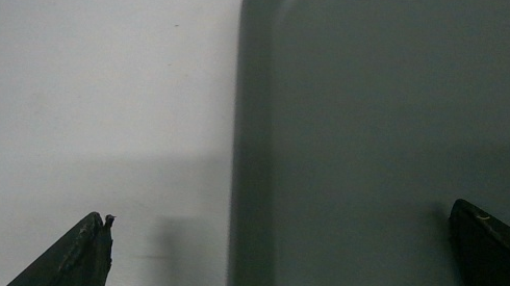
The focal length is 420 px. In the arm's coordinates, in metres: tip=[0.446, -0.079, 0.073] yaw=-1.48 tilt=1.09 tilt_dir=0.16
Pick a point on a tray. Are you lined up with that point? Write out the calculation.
Tray: pixel (400, 78)
Going straight down, the gripper lands at: (277, 232)
Gap right in the picture ≈ 0.040 m
Gap up in the picture ≈ 0.044 m
Picture right, in the arm's axes = (cos(yaw), sin(yaw)) = (cos(-1.48), sin(-1.48)) = (0.091, -0.996)
Picture up, in the arm's axes = (-sin(yaw), cos(yaw)) = (0.996, 0.091)
Move = gap right × picture right + gap up × picture up = 0.040 × (0.091, -0.996) + 0.044 × (0.996, 0.091) = (0.047, -0.036) m
Goal = tip + move = (0.446, -0.079) + (0.047, -0.036) = (0.493, -0.115) m
Distance to move = √(0.047² + (-0.036)²) = 0.059 m
Lined up (within 0.02 m)? 0.059 ≥ 0.02, so no
